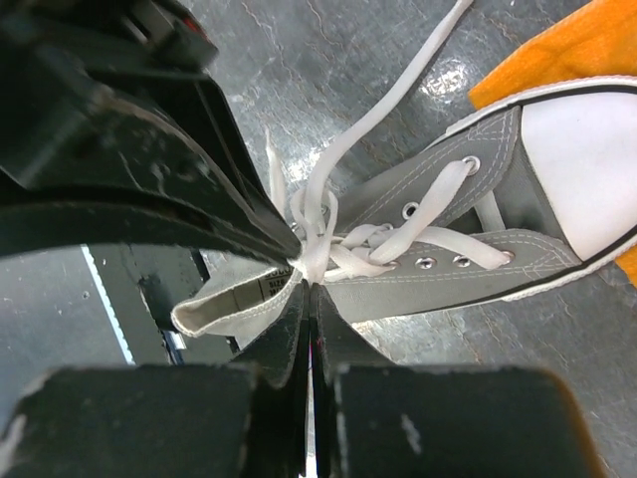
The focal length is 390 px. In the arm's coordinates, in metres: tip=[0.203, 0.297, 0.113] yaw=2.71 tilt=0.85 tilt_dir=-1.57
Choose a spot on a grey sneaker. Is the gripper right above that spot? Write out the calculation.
Grey sneaker: pixel (547, 193)
Where the gripper would land: (343, 277)
Gap right in the image: about 0.082 m
Gap up in the image: about 0.038 m
Image right, in the arm's axes = (cos(yaw), sin(yaw)) = (cos(2.71), sin(2.71)) = (-0.908, 0.418)
Image up, in the arm's axes = (-sin(yaw), cos(yaw)) = (-0.418, -0.908)
Move = gap right * image right + gap up * image up = 0.082 * (-0.908, 0.418) + 0.038 * (-0.418, -0.908) = (-0.090, 0.000) m
Goal = tip + move = (0.203, 0.297) + (-0.090, 0.000) = (0.113, 0.297) m
Distance to move = sqrt((-0.090)^2 + 0.000^2) = 0.090 m
Lined up (within 0.02 m)? 0.090 >= 0.02, so no
